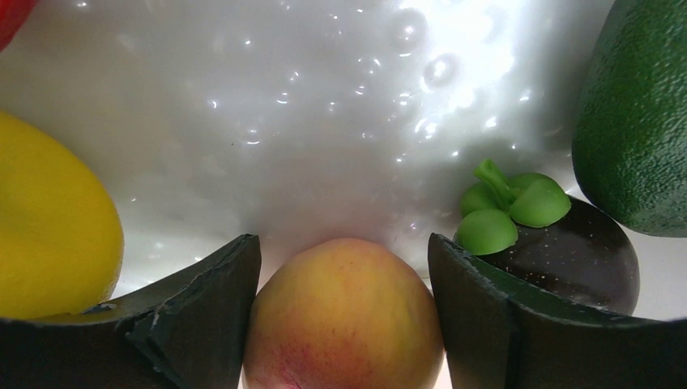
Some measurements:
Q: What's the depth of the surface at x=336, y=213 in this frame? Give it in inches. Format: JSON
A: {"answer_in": 5.8}
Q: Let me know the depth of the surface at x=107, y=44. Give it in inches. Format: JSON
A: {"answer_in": 3.7}
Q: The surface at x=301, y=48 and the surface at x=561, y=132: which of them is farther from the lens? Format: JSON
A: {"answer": "surface at x=561, y=132"}
